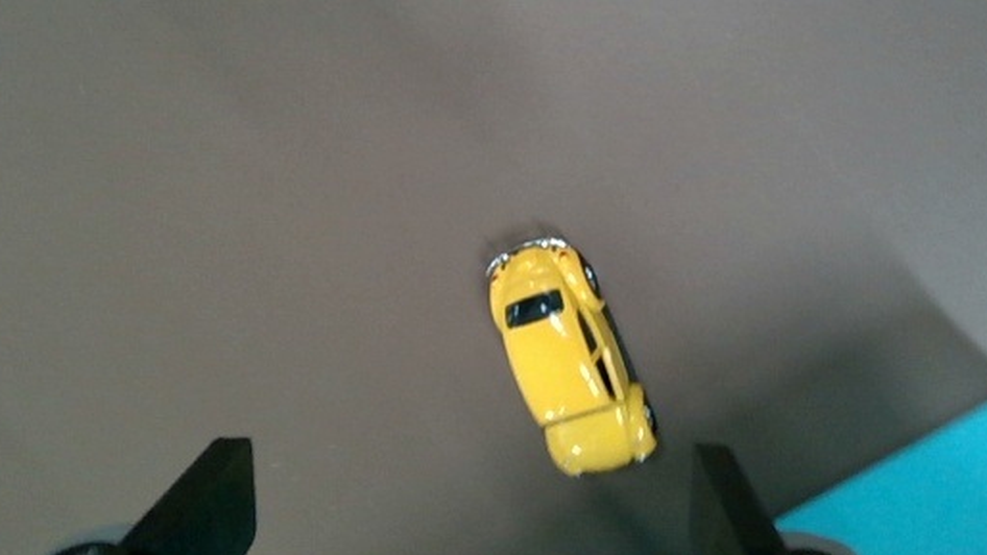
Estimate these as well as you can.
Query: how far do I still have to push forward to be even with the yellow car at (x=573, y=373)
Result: Only counting the approach direction, the yellow car at (x=573, y=373) is forward of the fingertip plane by 13.6 centimetres.
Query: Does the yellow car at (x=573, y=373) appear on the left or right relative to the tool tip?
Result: To center on the yellow car at (x=573, y=373), the arm must translate right.
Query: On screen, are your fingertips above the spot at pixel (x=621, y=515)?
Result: Yes.
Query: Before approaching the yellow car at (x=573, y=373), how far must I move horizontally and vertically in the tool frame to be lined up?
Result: The alignment correction needed for the yellow car at (x=573, y=373) in the end effector's frame is 3.0 centimetres right and 3.3 centimetres down.
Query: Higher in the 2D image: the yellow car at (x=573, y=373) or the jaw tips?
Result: In the 2D image, the yellow car at (x=573, y=373) appears higher than the jaw tips.
